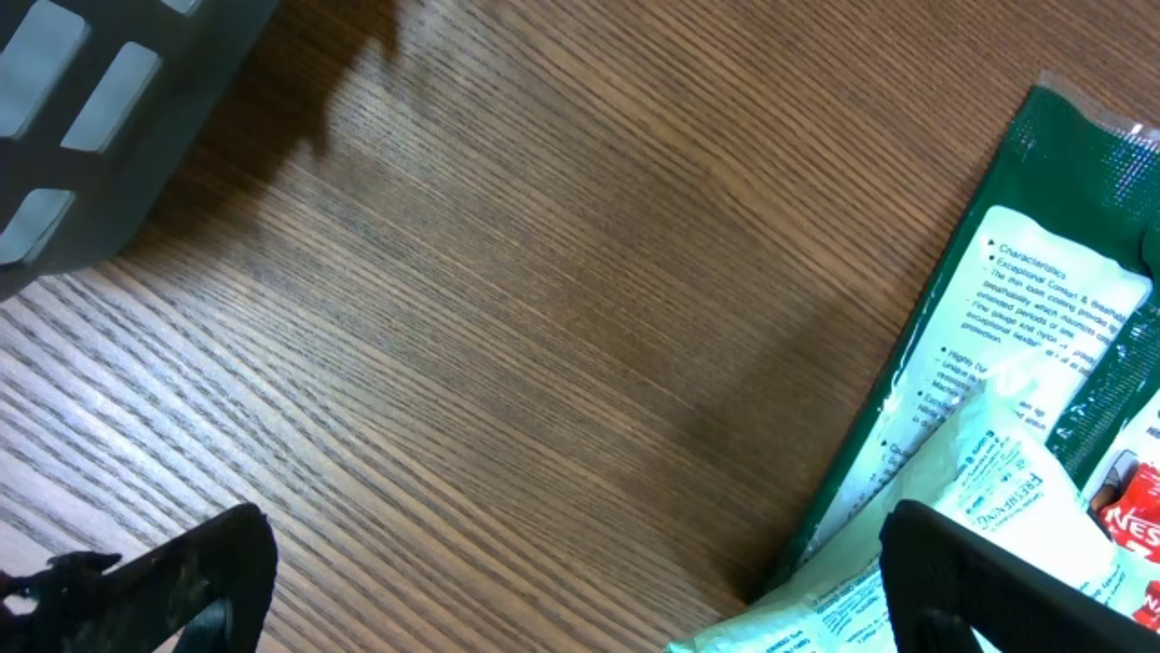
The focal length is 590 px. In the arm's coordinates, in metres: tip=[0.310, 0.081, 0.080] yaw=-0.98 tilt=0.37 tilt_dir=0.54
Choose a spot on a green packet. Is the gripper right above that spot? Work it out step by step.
Green packet: pixel (1041, 278)
Going straight down, the gripper lands at: (572, 409)
Offset right in the image ≈ 0.140 m
Offset up in the image ≈ 0.044 m
Image right, in the arm's axes = (cos(yaw), sin(yaw)) = (cos(-0.98), sin(-0.98)) = (0.557, -0.830)
Image up, in the arm's axes = (-sin(yaw), cos(yaw)) = (0.830, 0.557)
Move = offset right · image right + offset up · image up = 0.140 · (0.557, -0.830) + 0.044 · (0.830, 0.557) = (0.115, -0.092) m
New position = tip + move = (0.310, 0.081) + (0.115, -0.092) = (0.425, -0.011) m
Length of the move = √(0.115² + (-0.092)²) = 0.147 m
Lined up (within 0.02 m)? 0.147 ≥ 0.02, so no
